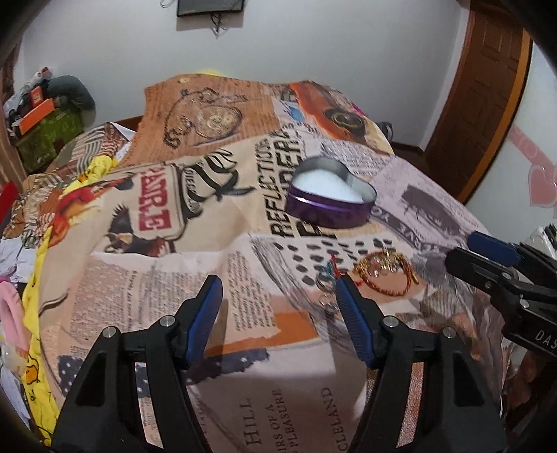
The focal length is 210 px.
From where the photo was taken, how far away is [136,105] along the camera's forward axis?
1045mm

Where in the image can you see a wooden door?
(477, 105)

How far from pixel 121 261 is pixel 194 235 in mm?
79

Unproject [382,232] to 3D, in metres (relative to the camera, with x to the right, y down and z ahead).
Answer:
(0.113, 0.009, 0.217)

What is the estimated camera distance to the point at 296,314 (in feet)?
0.447

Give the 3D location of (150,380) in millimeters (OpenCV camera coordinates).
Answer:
(-39, 47, 42)

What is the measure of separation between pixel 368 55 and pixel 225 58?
99.3cm

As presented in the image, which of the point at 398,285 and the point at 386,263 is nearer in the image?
the point at 398,285

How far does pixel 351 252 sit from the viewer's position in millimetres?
197

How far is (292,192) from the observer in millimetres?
206

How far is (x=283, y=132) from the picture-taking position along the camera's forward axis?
0.402 meters

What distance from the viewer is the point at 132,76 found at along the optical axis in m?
0.880

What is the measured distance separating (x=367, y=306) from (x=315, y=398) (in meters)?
0.062

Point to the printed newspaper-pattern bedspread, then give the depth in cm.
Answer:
(209, 265), 17.4 cm

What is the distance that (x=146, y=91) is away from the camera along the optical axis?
1.548 feet

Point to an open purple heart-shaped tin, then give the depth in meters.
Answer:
(331, 198), 0.196 meters

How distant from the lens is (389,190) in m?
0.280

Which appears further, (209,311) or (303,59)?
(303,59)

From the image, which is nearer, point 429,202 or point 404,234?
point 404,234

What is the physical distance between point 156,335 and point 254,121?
517 millimetres
